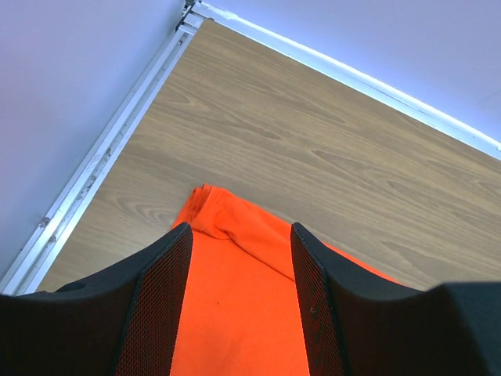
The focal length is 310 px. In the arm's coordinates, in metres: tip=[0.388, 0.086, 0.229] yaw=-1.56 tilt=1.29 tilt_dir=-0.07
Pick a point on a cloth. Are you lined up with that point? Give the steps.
Cloth: pixel (240, 329)
Going straight down, the gripper lands at: (201, 278)
Error right in the image ≈ 0.044 m
Error up in the image ≈ -0.052 m
Image right, in the arm's axes = (cos(yaw), sin(yaw)) = (cos(-1.56), sin(-1.56)) = (0.011, -1.000)
Image up, in the arm's axes = (-sin(yaw), cos(yaw)) = (1.000, 0.011)
Move = error right * image right + error up * image up = 0.044 * (0.011, -1.000) + (-0.052) * (1.000, 0.011) = (-0.052, -0.045) m
New position = tip + move = (0.388, 0.086) + (-0.052, -0.045) = (0.336, 0.041) m
Distance to move = sqrt((-0.052)^2 + (-0.045)^2) = 0.069 m
Lined up (within 0.02 m)? 0.069 >= 0.02, so no
